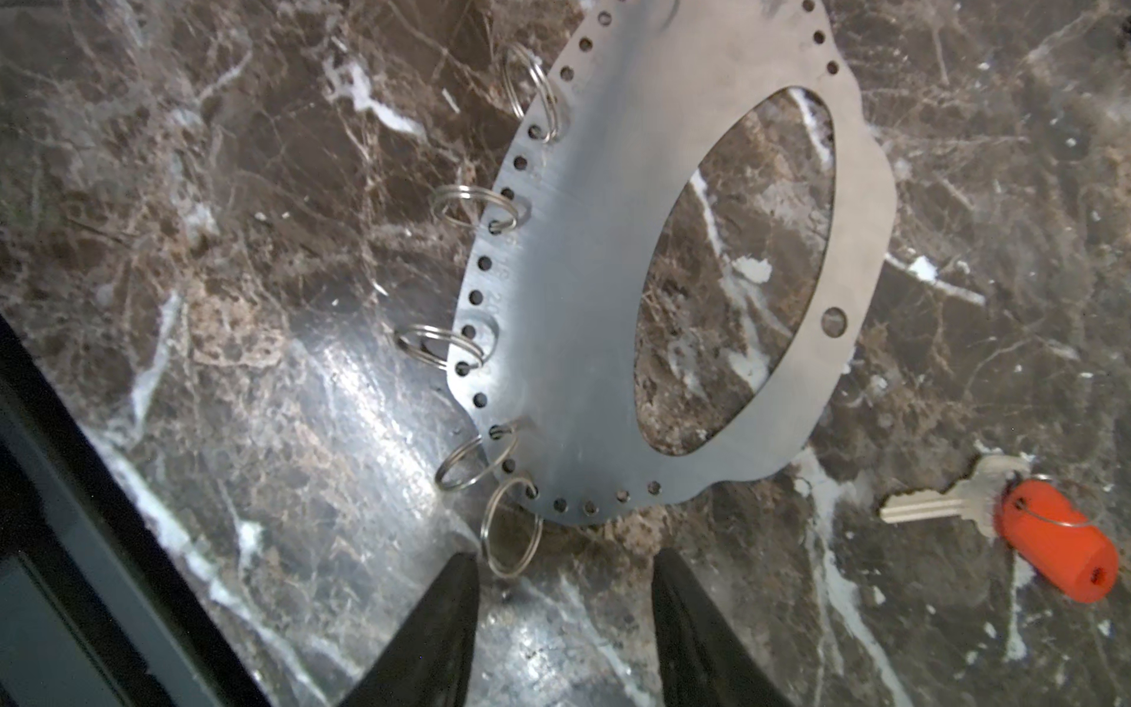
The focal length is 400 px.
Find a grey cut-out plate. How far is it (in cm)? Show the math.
Pixel: (681, 65)
Endpoints: (515, 198), (859, 326)
Size in pixels = sqrt((859 - 515)**2 + (326 - 198)**2) = 367 px
Actual size ~ 11.3 cm
Depth = focal length * actual size / size in pixels = 400 * 11.3 / 367 = 12.3 cm
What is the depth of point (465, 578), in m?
0.089
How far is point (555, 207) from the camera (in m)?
0.116
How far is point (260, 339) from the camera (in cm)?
10.8
